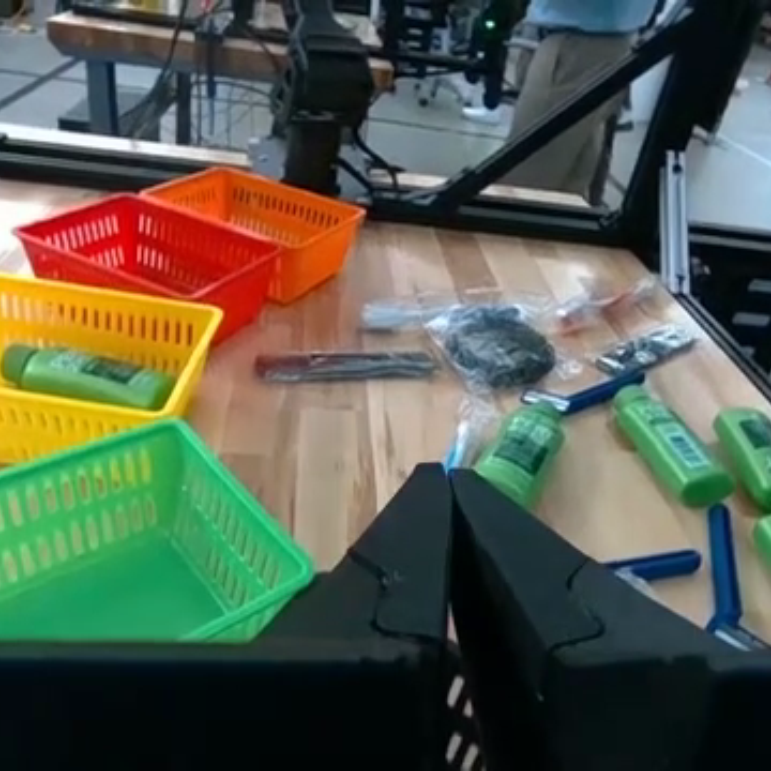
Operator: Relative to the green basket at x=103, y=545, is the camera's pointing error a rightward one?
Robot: yes
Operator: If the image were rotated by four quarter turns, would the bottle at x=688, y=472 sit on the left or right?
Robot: right
